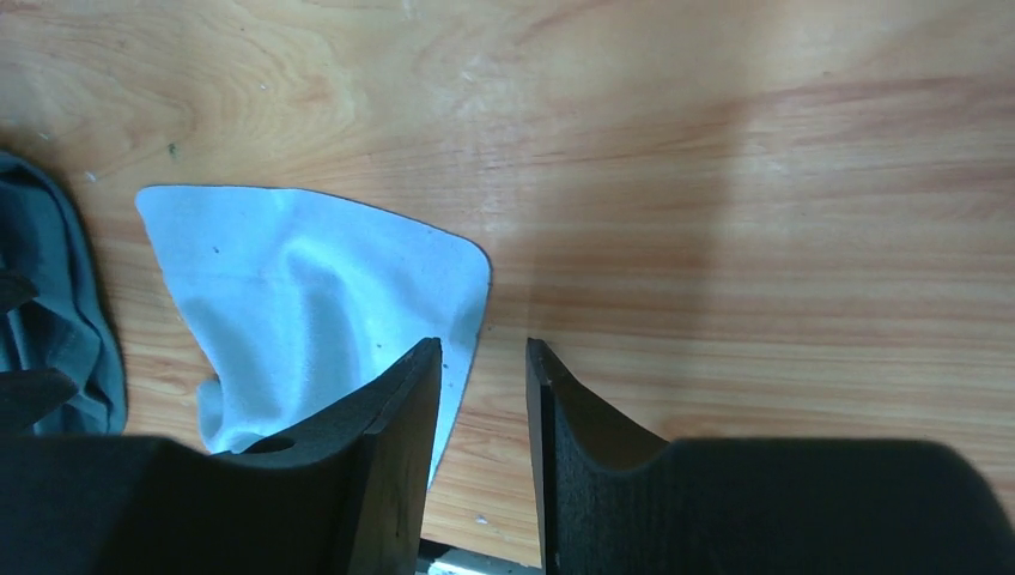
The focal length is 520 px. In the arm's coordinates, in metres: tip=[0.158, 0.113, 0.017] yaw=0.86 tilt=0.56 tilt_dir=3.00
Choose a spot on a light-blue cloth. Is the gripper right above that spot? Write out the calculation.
Light-blue cloth: at (315, 282)
Where the gripper would land: (490, 340)
Gap right in the picture ~ -0.059 m
Gap up in the picture ~ 0.013 m
Picture right, in the arm's axes = (cos(yaw), sin(yaw)) = (cos(0.86), sin(0.86)) = (0.652, 0.758)
Picture up, in the arm's axes = (-sin(yaw), cos(yaw)) = (-0.758, 0.652)
Move = gap right * picture right + gap up * picture up = -0.059 * (0.652, 0.758) + 0.013 * (-0.758, 0.652) = (-0.048, -0.036) m
New position = tip + move = (0.158, 0.113) + (-0.048, -0.036) = (0.110, 0.077) m
Length of the move = sqrt((-0.048)**2 + (-0.036)**2) = 0.060 m
Lined up (within 0.02 m)? 0.060 >= 0.02, so no
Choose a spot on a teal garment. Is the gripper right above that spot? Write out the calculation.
Teal garment: at (54, 332)
Where the gripper would land: (490, 340)
Gap right in the picture ~ -0.195 m
Gap up in the picture ~ -0.027 m
Picture right, in the arm's axes = (cos(yaw), sin(yaw)) = (cos(0.86), sin(0.86)) = (0.652, 0.758)
Picture up, in the arm's axes = (-sin(yaw), cos(yaw)) = (-0.758, 0.652)
Move = gap right * picture right + gap up * picture up = -0.195 * (0.652, 0.758) + (-0.027) * (-0.758, 0.652) = (-0.107, -0.165) m
New position = tip + move = (0.158, 0.113) + (-0.107, -0.165) = (0.051, -0.052) m
Length of the move = sqrt((-0.107)**2 + (-0.165)**2) = 0.197 m
Lined up (within 0.02 m)? 0.197 >= 0.02, so no
